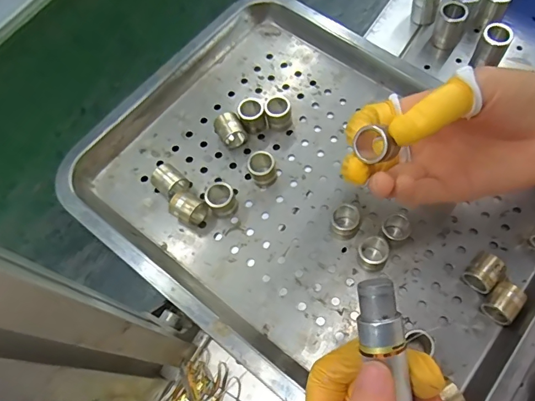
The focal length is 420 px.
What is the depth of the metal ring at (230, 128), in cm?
32.8
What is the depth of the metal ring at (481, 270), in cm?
27.9
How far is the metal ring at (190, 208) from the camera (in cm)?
30.6
